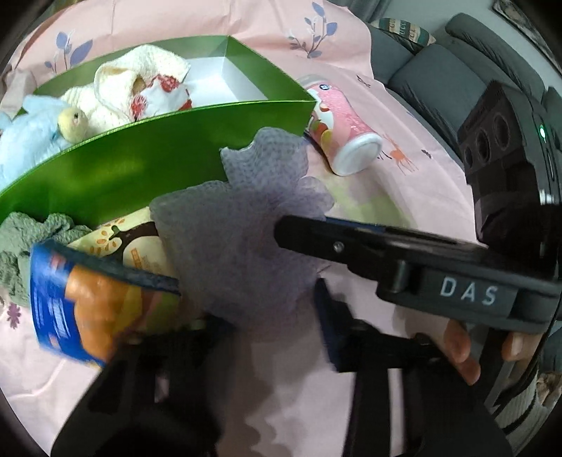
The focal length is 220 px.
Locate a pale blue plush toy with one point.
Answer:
[28, 137]

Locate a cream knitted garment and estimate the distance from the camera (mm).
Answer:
(141, 77), 124 mm

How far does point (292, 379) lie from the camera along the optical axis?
0.338 feet

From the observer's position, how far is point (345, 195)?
18.9cm

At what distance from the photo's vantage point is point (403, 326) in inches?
5.45

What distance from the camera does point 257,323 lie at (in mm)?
108

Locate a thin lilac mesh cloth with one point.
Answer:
(239, 246)

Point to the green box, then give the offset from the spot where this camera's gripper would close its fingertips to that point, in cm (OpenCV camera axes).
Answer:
(141, 165), offset (-7.9, -7.1, -3.2)

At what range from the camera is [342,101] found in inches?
7.08

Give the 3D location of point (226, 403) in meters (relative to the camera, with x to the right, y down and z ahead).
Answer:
(-0.030, 0.094, 0.086)

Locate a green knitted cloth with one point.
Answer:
(21, 253)

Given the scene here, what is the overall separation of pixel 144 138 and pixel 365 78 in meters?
0.650

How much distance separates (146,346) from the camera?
0.065 metres

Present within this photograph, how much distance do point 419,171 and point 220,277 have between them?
0.309 meters

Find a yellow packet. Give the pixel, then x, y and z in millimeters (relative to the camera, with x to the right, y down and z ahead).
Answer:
(141, 246), at (-74, 9, 95)

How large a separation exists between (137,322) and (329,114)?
208 millimetres

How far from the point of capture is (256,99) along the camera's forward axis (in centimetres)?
18.6

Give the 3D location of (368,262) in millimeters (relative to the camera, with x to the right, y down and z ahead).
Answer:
(30, 11, 69)

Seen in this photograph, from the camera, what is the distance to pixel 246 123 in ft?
0.378

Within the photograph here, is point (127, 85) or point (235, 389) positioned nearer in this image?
point (235, 389)

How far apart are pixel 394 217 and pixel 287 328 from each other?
15.0cm

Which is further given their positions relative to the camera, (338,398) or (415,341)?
(338,398)
